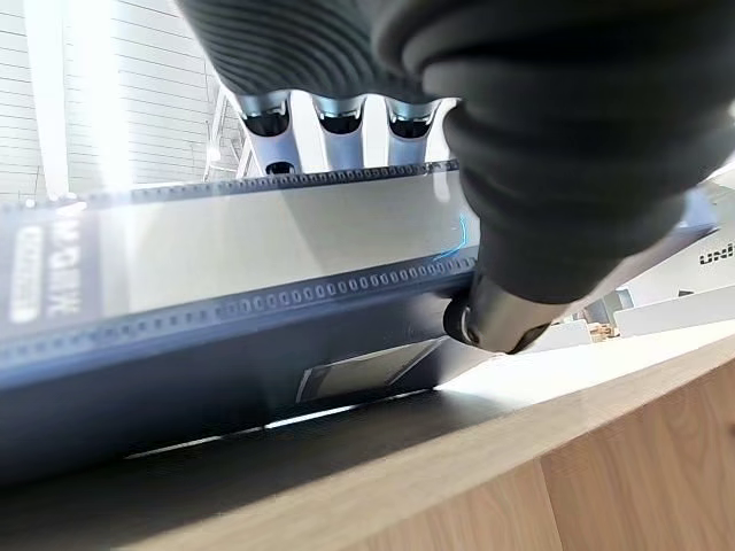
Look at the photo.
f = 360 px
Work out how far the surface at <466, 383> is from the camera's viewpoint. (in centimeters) Looks like 19.5 centimeters.
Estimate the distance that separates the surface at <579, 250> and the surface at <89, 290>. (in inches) It's about 4.0 inches.
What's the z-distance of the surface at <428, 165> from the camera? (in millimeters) The surface at <428, 165> sits about 111 millimeters away.
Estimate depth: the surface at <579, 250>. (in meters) 0.070 meters from the camera.
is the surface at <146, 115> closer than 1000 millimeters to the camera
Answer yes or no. No.
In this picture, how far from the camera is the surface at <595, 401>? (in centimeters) Looks like 13.1 centimeters.
